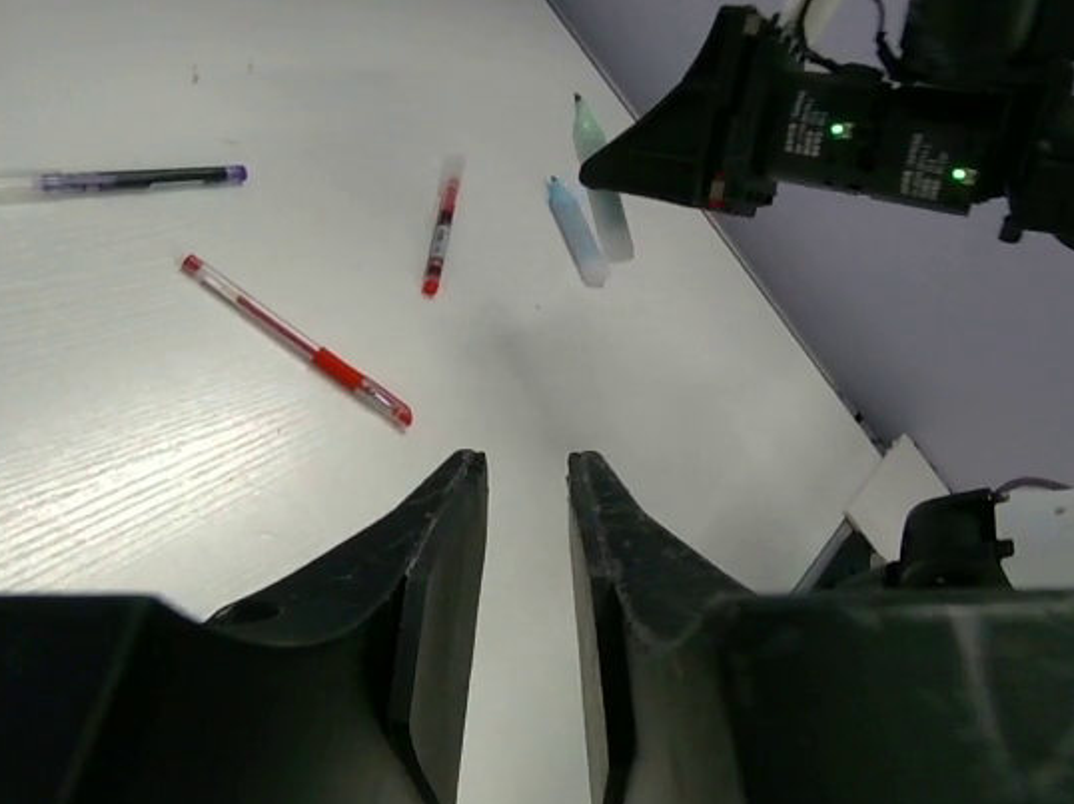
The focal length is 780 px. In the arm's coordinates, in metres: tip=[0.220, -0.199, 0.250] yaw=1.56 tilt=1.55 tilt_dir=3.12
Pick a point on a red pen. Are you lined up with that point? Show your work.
Red pen: at (352, 378)
Going straight down, the gripper lands at: (189, 729)
Offset right in the image ≈ 0.035 m
Offset up in the image ≈ 0.188 m
Image right, in the arm's axes = (cos(yaw), sin(yaw)) = (cos(1.56), sin(1.56)) = (0.011, 1.000)
Image up, in the arm's axes = (-sin(yaw), cos(yaw)) = (-1.000, 0.011)
Move = offset right × image right + offset up × image up = 0.035 × (0.011, 1.000) + 0.188 × (-1.000, 0.011) = (-0.188, 0.037) m
Target = tip + move = (0.220, -0.199) + (-0.188, 0.037) = (0.032, -0.162) m
Distance to move = √((-0.188)² + 0.037²) = 0.192 m
Lined up (within 0.02 m)? 0.192 ≥ 0.02, so no
